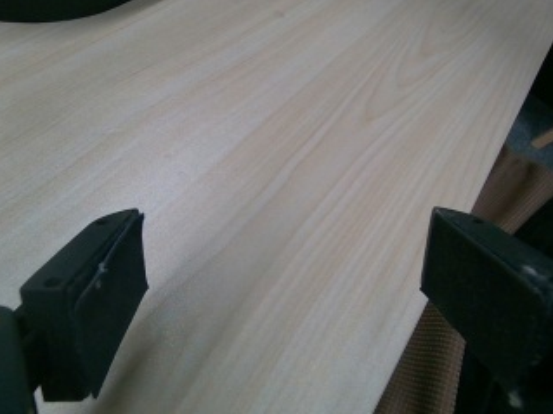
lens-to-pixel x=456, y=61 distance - 10 in
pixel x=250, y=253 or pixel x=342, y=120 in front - Pixel x=250, y=253
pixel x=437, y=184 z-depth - 8 in
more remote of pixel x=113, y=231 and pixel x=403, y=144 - Pixel x=403, y=144
